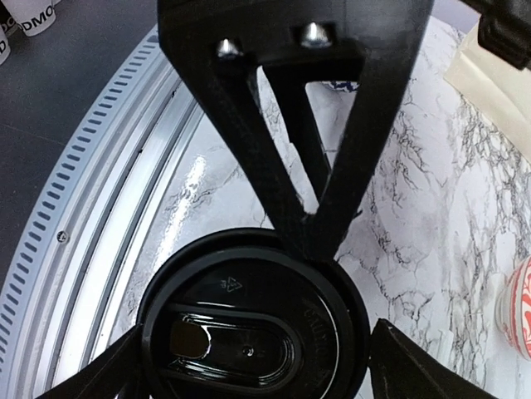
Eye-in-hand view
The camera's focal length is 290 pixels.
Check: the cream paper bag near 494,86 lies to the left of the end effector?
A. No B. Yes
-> A.
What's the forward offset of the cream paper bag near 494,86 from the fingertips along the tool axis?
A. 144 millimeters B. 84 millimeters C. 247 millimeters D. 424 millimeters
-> C.
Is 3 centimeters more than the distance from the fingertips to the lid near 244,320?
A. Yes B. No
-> A.
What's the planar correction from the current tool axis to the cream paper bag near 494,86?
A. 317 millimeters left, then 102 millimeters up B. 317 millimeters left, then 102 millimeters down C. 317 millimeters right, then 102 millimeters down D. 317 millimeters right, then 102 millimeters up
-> D.
